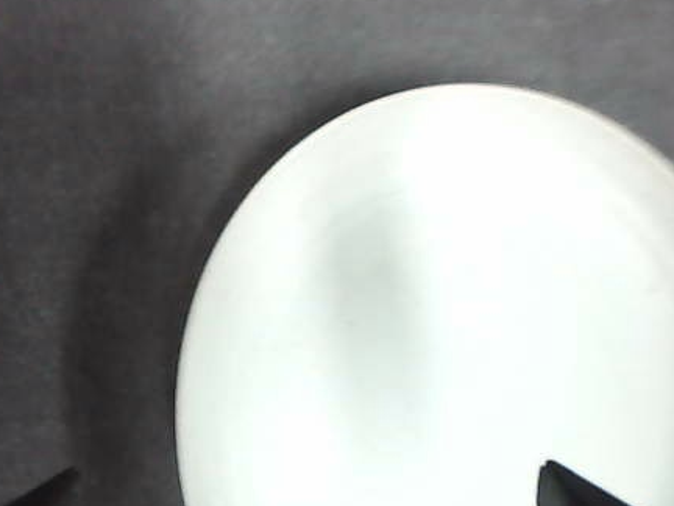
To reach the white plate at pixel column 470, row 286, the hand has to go right.
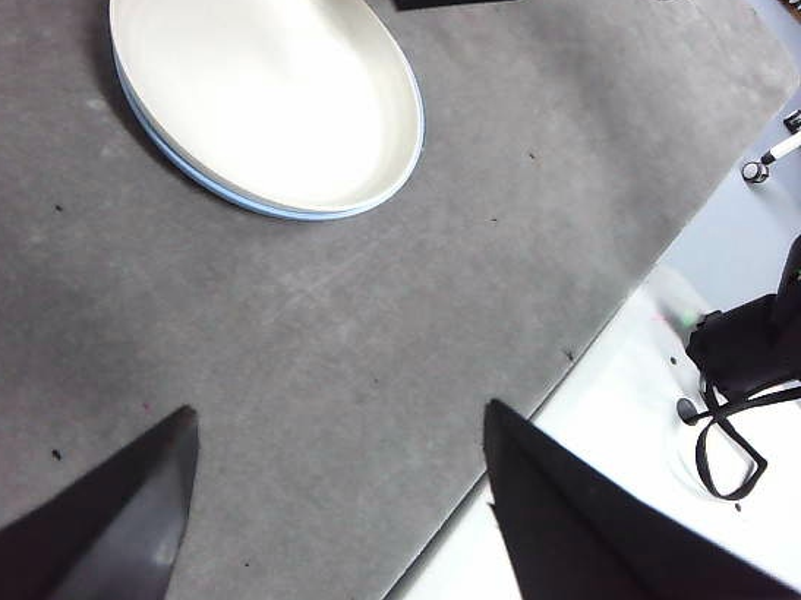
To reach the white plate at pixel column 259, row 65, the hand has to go left.
